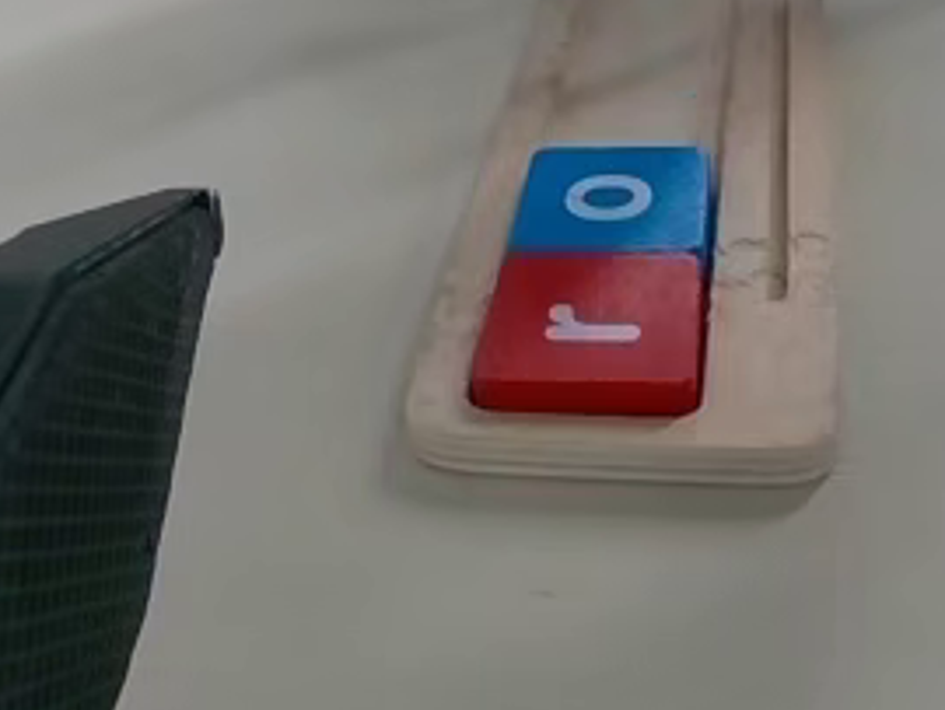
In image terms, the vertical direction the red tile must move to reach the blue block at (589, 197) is up.
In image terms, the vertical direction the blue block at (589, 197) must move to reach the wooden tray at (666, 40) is up.
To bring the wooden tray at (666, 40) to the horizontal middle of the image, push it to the left.
